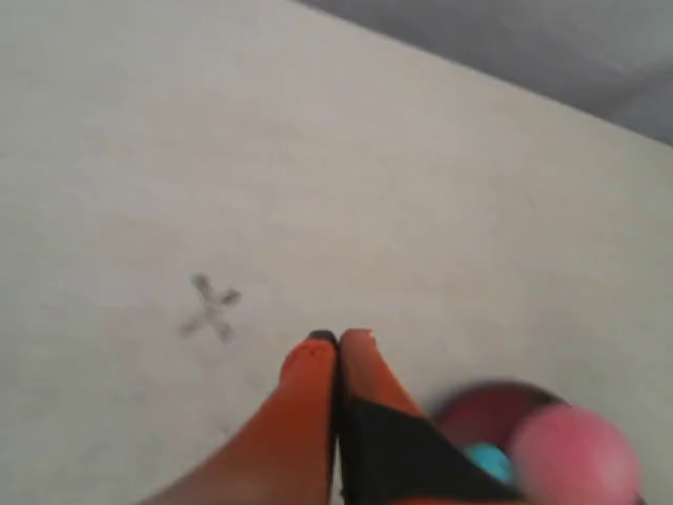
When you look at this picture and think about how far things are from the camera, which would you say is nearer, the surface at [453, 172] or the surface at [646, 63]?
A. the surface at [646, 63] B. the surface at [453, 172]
B. the surface at [453, 172]
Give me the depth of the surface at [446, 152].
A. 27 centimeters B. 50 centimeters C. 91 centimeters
B. 50 centimeters
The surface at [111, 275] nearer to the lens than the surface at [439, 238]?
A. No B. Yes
B. Yes
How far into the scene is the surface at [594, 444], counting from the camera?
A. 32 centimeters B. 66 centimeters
A. 32 centimeters
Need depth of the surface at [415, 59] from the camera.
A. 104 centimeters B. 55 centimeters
B. 55 centimeters
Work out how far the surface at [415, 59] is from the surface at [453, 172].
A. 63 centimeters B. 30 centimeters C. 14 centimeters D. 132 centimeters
C. 14 centimeters
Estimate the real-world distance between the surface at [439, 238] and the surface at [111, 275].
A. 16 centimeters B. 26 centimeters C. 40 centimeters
B. 26 centimeters
